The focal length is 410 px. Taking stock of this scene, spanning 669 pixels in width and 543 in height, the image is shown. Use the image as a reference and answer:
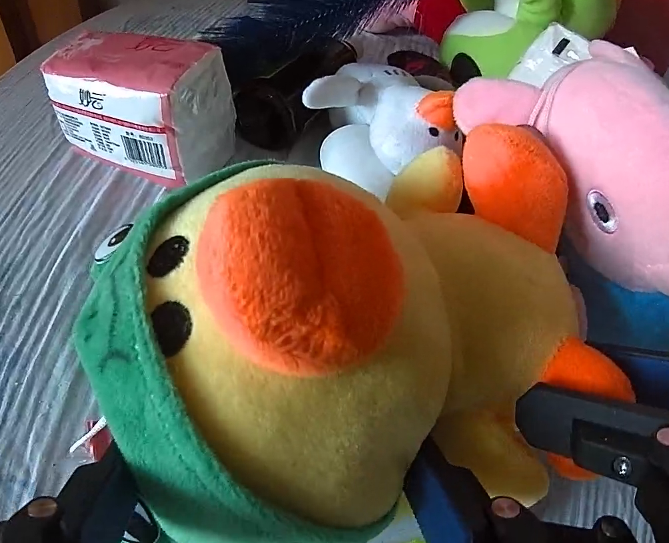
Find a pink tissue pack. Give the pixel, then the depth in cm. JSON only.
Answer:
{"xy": [138, 101], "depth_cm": 17.4}

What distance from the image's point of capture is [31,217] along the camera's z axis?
19.8cm

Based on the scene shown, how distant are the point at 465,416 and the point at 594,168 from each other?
86 millimetres

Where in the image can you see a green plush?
(537, 8)

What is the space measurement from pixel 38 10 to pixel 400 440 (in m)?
0.710

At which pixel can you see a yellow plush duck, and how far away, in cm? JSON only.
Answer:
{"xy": [337, 349], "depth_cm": 7.5}

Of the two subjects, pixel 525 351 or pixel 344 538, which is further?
pixel 525 351

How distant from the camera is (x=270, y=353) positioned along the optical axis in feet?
0.238

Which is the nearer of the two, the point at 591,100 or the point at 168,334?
the point at 168,334

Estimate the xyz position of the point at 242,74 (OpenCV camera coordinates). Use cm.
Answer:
(-5.0, -12.0, 22.1)

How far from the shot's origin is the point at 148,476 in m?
0.078

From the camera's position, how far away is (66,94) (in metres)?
0.188

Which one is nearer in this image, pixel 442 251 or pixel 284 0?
pixel 442 251

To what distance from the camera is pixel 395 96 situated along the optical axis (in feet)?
0.593

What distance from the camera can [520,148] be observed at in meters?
0.115

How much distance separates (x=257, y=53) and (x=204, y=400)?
215 millimetres

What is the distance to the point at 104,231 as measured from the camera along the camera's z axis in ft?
0.646

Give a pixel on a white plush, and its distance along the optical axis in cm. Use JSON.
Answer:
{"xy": [377, 128], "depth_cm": 18.2}

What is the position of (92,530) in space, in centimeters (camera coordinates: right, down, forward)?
(-4.8, 5.2, 6.0)

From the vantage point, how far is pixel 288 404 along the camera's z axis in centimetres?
7.5

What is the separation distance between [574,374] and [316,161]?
0.628 ft
